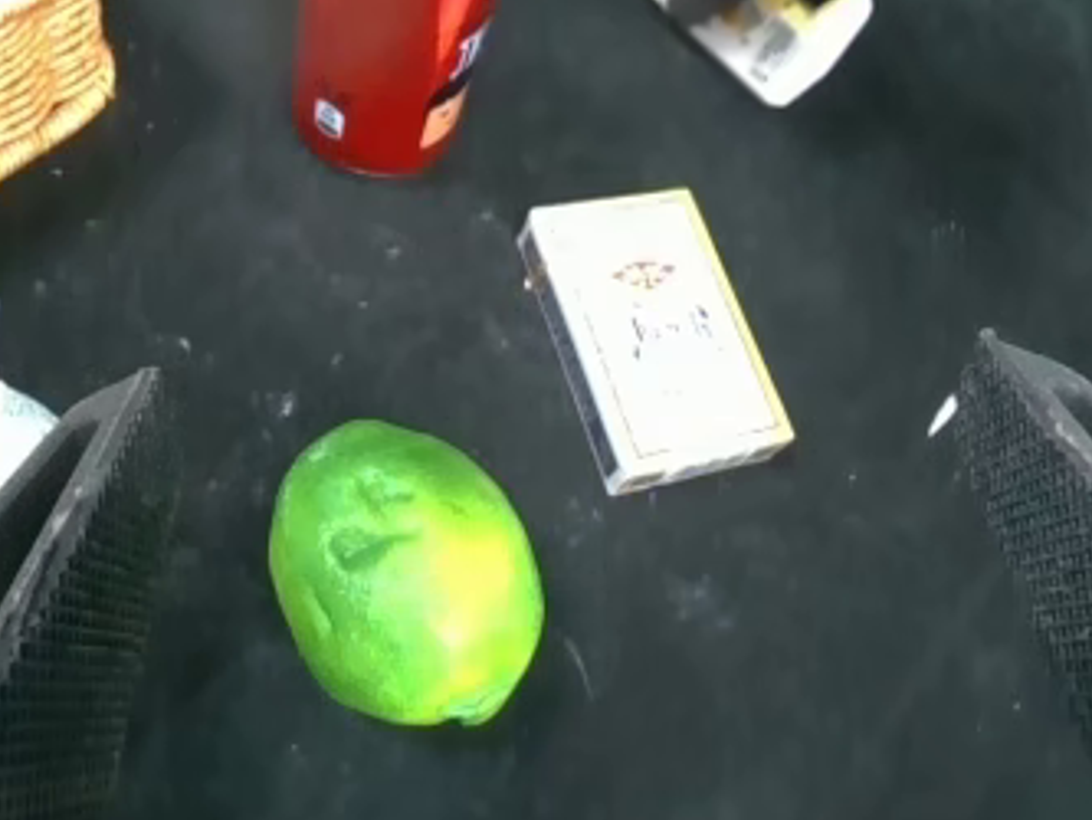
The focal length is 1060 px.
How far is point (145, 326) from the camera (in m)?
0.318
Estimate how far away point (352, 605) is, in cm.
24.6
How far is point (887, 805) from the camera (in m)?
0.316
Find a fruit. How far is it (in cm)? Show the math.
Location: (404, 572)
Edge pixels: (406, 428), (406, 726)
Apparent span = 726 - 428 = 298 px
Actual span: about 7.3 cm
Depth = focal length * actual span / apparent span = 1060 * 7.3 / 298 = 26.0 cm
